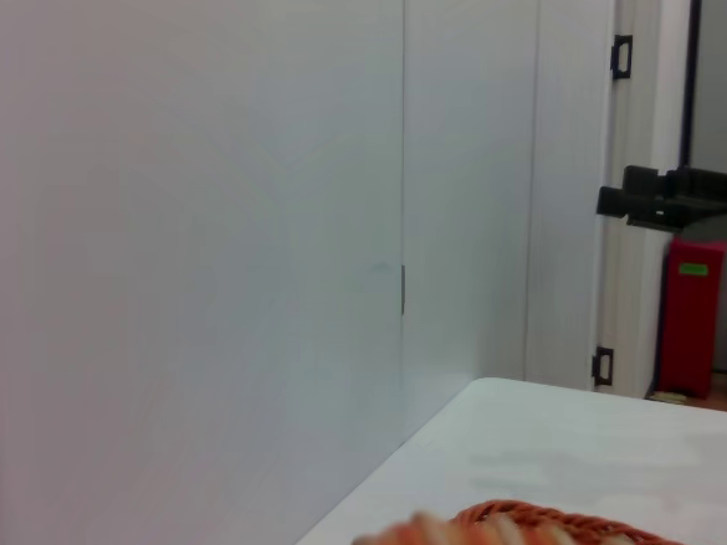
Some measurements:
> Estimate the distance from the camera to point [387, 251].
58.7 cm
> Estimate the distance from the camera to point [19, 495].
30.5 cm
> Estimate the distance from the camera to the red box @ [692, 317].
198.6 cm
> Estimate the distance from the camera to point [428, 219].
65.0 cm
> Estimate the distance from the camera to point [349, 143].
51.7 cm
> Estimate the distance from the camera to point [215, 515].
42.2 cm
